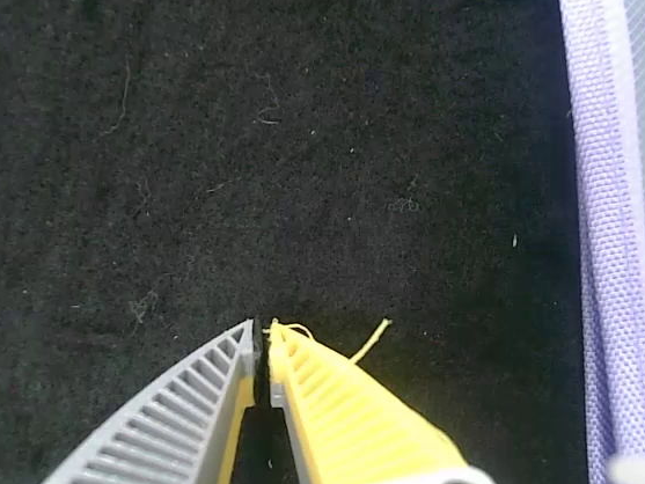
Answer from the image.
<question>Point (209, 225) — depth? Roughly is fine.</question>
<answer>about 14 cm</answer>
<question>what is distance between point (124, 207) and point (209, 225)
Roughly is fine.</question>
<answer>about 2 cm</answer>
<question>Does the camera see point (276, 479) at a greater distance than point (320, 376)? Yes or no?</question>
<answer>yes</answer>
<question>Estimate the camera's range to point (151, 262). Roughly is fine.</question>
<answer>about 14 cm</answer>
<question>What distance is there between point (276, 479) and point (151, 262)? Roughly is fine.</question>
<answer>about 6 cm</answer>
